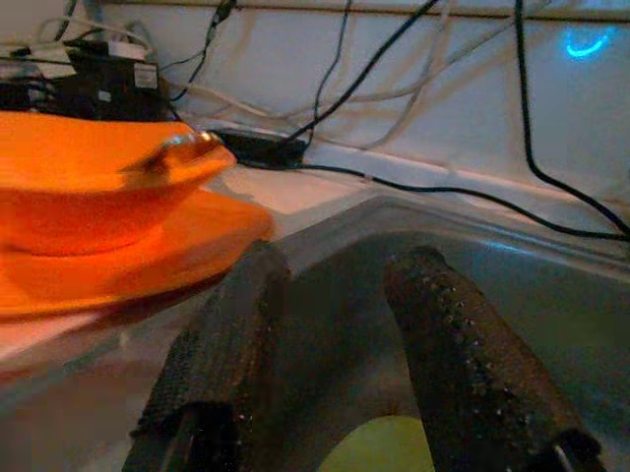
Prompt: Give me the range from the camera to the surface at <574, 33>.
[A] 12.5 cm [B] 21.3 cm [C] 36.1 cm
Response: C

Prompt: Depth to the surface at <242, 337>, please.
[A] 10.9 cm [B] 6.6 cm
Response: B

Prompt: Okay, how far behind the surface at <217, 335> does the surface at <118, 105> sit?
[A] 97.5 cm [B] 179.5 cm [C] 330.8 cm [D] 52.9 cm
Response: D

Prompt: I'm trying to figure out if the surface at <126, 294> or the surface at <436, 240> is closer to the camera. Which?
[A] the surface at <436, 240> [B] the surface at <126, 294>
Response: B

